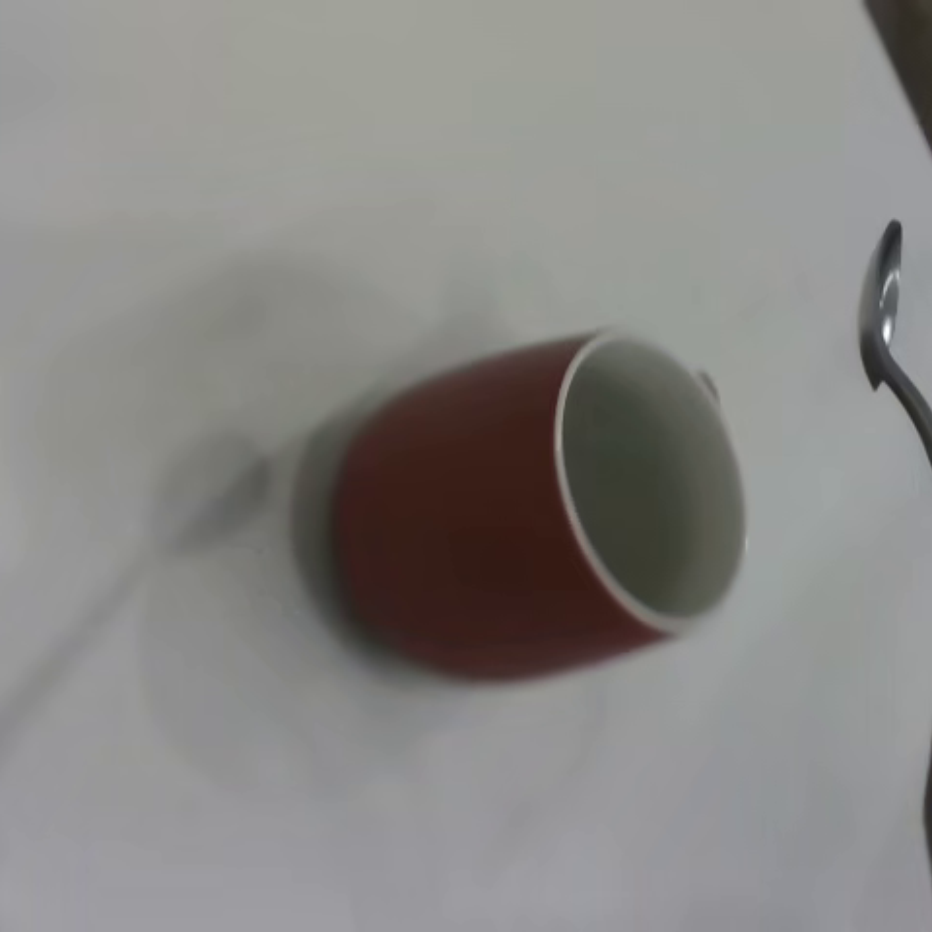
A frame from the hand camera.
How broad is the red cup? Approx. 114 millimeters.
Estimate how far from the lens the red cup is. Approx. 278 millimeters.
